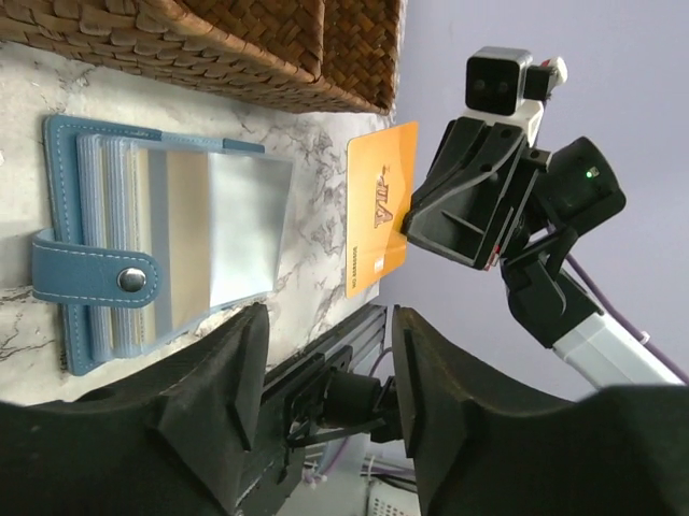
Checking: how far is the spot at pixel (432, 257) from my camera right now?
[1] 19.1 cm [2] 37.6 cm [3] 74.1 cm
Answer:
3
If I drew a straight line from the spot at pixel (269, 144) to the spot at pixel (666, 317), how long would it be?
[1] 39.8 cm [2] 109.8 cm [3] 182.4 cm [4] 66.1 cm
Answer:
4
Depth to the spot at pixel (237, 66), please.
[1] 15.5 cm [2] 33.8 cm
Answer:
1
